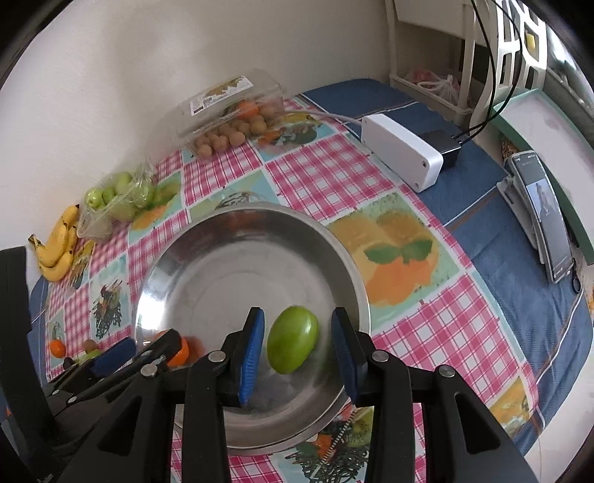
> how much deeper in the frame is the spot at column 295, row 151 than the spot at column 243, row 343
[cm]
21.4 cm.
